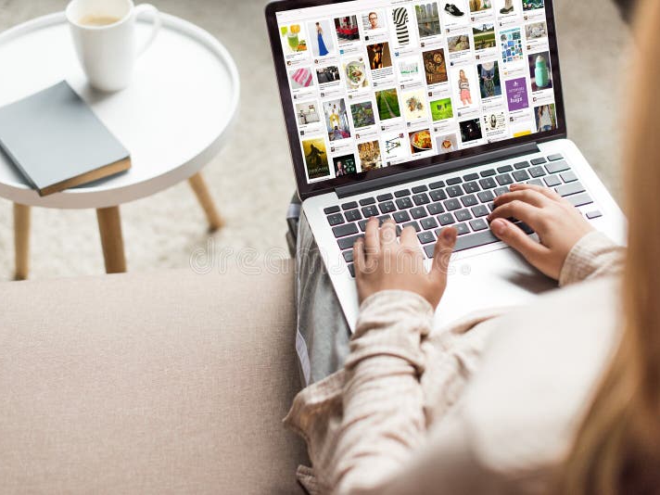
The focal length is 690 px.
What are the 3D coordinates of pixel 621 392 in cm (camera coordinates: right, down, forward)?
(16, 8, 37)

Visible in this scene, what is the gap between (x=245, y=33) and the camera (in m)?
1.88

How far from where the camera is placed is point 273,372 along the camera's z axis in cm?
82

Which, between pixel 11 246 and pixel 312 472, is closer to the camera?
pixel 312 472

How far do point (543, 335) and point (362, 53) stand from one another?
0.54 meters

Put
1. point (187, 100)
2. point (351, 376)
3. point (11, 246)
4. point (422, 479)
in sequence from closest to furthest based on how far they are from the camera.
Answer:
1. point (422, 479)
2. point (351, 376)
3. point (187, 100)
4. point (11, 246)

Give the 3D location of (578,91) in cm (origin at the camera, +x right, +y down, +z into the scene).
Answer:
(65, -40, 179)

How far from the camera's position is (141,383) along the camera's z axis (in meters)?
0.81

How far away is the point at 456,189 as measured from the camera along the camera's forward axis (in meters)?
0.89

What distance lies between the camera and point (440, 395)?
0.60m

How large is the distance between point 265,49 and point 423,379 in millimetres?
1410

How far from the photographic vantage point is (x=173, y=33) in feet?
4.09

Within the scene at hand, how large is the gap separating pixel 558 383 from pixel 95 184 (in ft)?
2.60

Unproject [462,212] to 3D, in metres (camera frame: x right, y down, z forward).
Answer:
(0.17, -0.04, 0.86)

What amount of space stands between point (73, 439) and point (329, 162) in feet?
1.45

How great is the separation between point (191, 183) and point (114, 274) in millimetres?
504

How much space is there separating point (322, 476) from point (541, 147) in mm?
545

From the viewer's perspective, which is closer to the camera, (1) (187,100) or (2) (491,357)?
(2) (491,357)

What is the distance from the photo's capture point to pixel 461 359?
62 cm

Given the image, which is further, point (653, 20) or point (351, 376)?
point (351, 376)

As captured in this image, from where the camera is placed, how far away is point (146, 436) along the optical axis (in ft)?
2.52

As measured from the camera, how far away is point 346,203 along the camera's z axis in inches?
34.5

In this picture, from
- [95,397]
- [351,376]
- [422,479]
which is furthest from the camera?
[95,397]
